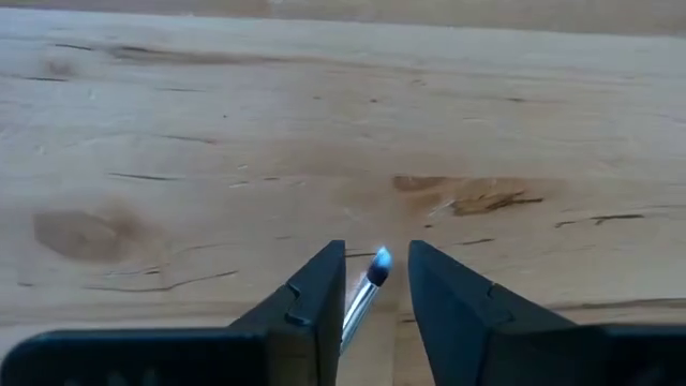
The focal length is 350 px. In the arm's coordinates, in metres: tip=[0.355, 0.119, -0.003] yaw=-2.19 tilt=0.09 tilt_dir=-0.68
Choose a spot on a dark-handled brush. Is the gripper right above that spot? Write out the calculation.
Dark-handled brush: at (364, 290)
Going straight down, the gripper lands at: (380, 249)
Gap right in the picture ≈ -0.005 m
Gap up in the picture ≈ -0.014 m
Picture right, in the arm's axes = (cos(yaw), sin(yaw)) = (cos(-2.19), sin(-2.19)) = (-0.580, -0.814)
Picture up, in the arm's axes = (-sin(yaw), cos(yaw)) = (0.814, -0.580)
Move = gap right × picture right + gap up × picture up = -0.005 × (-0.580, -0.814) + (-0.014) × (0.814, -0.580) = (-0.008, 0.012) m
New position = tip + move = (0.355, 0.119) + (-0.008, 0.012) = (0.347, 0.131) m
Length of the move = √((-0.008)² + 0.012²) = 0.014 m
Lined up (within 0.02 m)? 0.014 < 0.02, so yes
